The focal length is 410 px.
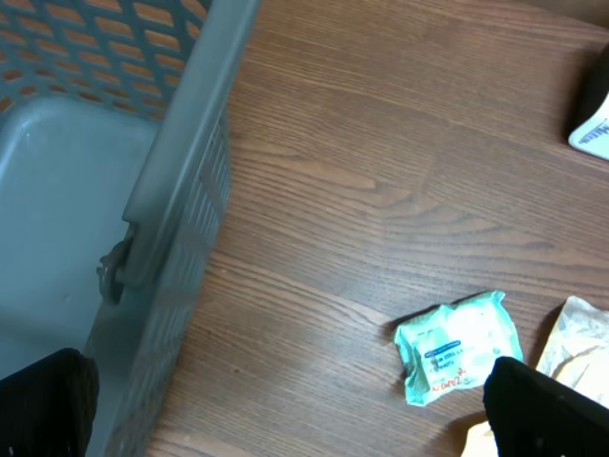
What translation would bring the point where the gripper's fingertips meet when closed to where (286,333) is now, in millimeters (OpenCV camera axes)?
(-13, 65, 296)

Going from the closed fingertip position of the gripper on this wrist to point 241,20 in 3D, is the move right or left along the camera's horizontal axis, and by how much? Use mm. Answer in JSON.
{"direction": "left", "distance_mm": 21}

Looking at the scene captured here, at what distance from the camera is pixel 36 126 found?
391 mm

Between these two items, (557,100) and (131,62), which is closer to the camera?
(131,62)

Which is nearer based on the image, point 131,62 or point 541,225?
point 131,62

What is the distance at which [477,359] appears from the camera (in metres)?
0.371

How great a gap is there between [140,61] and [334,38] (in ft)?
0.766

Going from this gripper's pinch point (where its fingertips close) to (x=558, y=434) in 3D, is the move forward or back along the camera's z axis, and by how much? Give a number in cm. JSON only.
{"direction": "back", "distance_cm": 2.2}

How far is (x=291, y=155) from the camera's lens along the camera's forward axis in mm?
422

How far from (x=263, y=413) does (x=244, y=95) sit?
0.316 m

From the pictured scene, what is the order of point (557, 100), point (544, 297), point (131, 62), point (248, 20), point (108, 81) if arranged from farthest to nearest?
point (557, 100) > point (544, 297) > point (108, 81) > point (131, 62) > point (248, 20)

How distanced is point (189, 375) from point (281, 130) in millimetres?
257

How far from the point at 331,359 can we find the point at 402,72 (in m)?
0.305

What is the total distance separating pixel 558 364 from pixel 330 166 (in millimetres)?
276

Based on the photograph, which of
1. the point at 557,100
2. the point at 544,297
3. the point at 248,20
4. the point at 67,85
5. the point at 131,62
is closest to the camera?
the point at 248,20

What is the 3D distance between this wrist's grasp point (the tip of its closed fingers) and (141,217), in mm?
90

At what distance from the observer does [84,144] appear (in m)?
0.392

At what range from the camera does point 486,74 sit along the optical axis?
0.447 metres

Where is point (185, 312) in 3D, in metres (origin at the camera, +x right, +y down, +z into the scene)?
(-0.103, 0.073, 0.353)

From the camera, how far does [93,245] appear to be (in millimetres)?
375

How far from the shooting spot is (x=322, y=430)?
1.239ft

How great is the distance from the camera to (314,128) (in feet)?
1.405

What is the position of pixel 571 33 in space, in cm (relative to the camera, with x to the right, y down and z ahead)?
(29.0, -21.2, 45.8)

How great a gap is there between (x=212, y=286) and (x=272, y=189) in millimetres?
112

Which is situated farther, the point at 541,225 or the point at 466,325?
the point at 541,225

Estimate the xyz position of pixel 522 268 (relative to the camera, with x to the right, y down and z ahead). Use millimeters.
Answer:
(212, 39, 411)

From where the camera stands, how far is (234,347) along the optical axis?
38.7 cm
